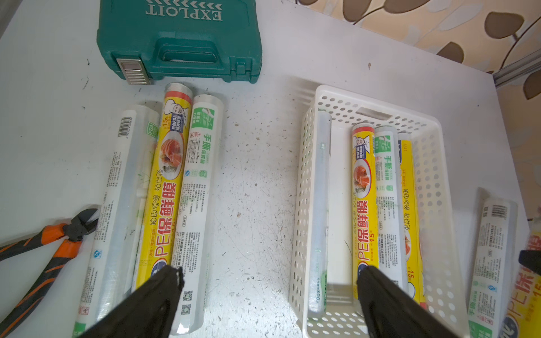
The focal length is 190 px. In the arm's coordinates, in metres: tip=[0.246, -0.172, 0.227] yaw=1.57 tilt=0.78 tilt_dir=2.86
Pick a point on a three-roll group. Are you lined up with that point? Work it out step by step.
Three-roll group: pixel (173, 187)
Where the gripper would land, going straight down: (233, 241)
Offset right in the image ≈ -0.089 m
Offset up in the image ≈ 0.072 m
Image right, in the arm's axes = (cos(yaw), sin(yaw)) = (cos(1.57), sin(1.57)) = (0.001, 1.000)
Image up, in the arm's axes = (-sin(yaw), cos(yaw)) = (-1.000, 0.001)
Move = offset right × image right + offset up × image up = -0.089 × (0.001, 1.000) + 0.072 × (-1.000, 0.001) = (-0.072, -0.089) m
New position = tip + move = (0.246, -0.172) + (-0.072, -0.089) = (0.174, -0.261) m
Length of the move = √((-0.072)² + (-0.089)²) = 0.114 m
Lined up (within 0.02 m)? 0.114 ≥ 0.02, so no
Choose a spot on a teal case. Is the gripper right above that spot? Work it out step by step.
Teal case: pixel (179, 38)
Where the gripper would land, going straight down: (233, 241)
Offset right in the image ≈ -0.102 m
Offset up in the image ≈ 0.292 m
Image right, in the arm's axes = (cos(yaw), sin(yaw)) = (cos(1.57), sin(1.57)) = (0.001, 1.000)
Image up, in the arm's axes = (-sin(yaw), cos(yaw)) = (-1.000, 0.001)
Move = offset right × image right + offset up × image up = -0.102 × (0.001, 1.000) + 0.292 × (-1.000, 0.001) = (-0.292, -0.102) m
New position = tip + move = (0.246, -0.172) + (-0.292, -0.102) = (-0.046, -0.274) m
Length of the move = √((-0.292)² + (-0.102)²) = 0.309 m
Lined up (within 0.02 m)? 0.309 ≥ 0.02, so no
